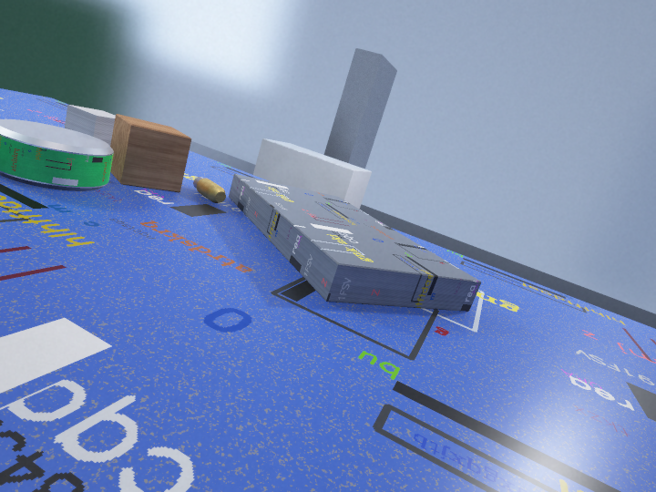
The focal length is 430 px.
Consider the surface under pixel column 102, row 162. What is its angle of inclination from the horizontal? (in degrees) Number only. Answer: 90
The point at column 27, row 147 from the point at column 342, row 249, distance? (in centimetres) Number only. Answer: 23.5
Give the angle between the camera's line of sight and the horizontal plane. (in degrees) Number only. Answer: 15
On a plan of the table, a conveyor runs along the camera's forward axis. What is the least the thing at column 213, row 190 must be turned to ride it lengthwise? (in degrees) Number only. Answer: 46
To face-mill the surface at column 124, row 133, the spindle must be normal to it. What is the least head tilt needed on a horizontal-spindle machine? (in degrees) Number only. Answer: 0
